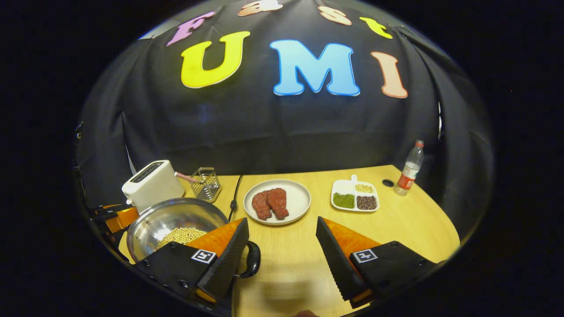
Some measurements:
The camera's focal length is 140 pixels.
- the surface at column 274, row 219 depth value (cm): 36.1
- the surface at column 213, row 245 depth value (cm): 8.1
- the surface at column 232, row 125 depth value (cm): 54.0
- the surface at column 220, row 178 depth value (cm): 56.8
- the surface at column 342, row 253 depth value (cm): 7.1
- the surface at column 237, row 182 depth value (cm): 51.4
